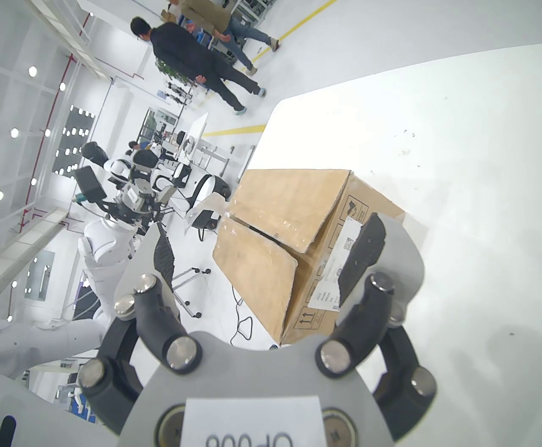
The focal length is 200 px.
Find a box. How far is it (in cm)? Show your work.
Pixel: (281, 230)
Edges: (252, 310), (339, 170)
Apparent span = √((339 − 252)² + (310 − 170)²) = 165 px
Actual span ≈ 24.9 cm
Distance from the camera = focal length × actual span / apparent span = 200 × 24.9 / 165 = 30.2 cm
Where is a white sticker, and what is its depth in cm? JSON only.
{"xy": [279, 421], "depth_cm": 4.8}
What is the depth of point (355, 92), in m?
0.496
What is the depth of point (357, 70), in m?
1.392
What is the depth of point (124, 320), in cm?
8.0
